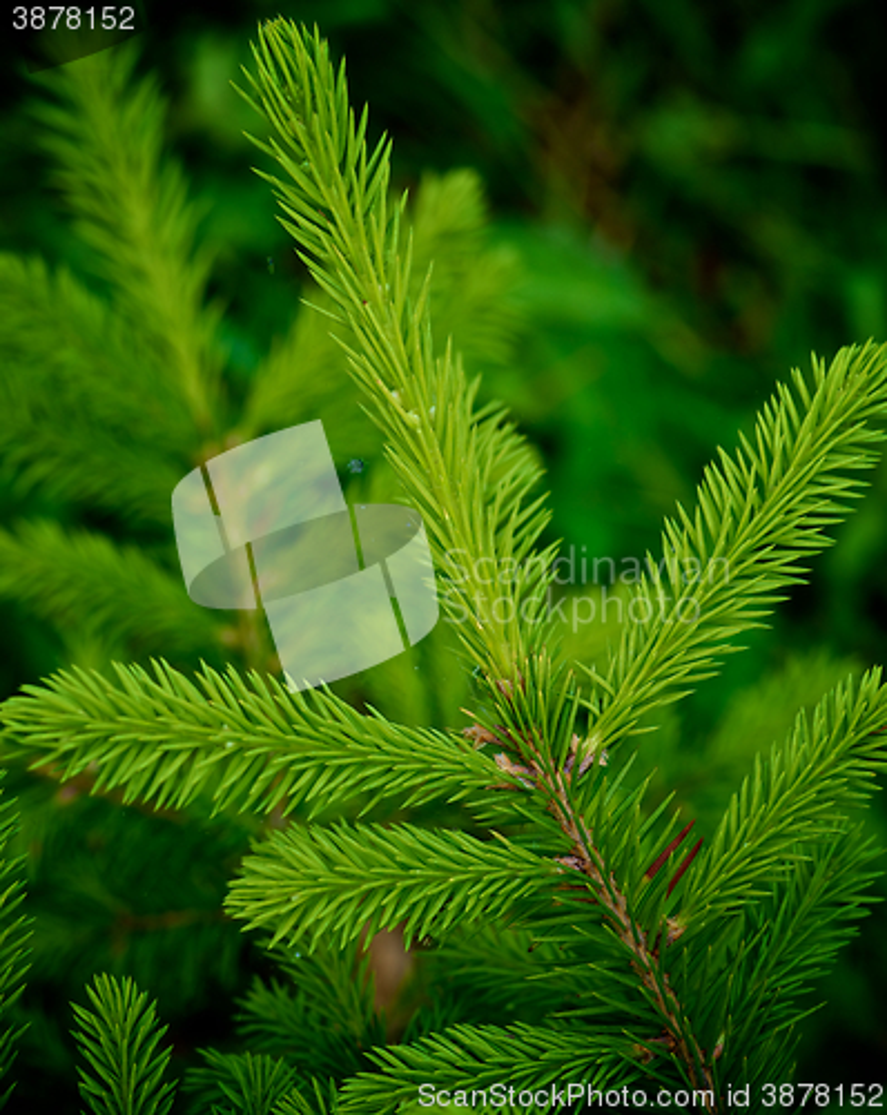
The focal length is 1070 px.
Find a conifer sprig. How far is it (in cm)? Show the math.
Pixel: (400, 351)
Opposite edges: (266, 25), (529, 650)
Span in pixels = √((529 - 266)² + (650 - 25)²) = 678 px
True span ≈ 12.0 cm
Depth = focal length · true span / span in pixels = 1070 · 12.0 / 678 = 18.9 cm
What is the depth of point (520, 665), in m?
0.193
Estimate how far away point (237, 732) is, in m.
0.185
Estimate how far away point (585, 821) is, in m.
0.195
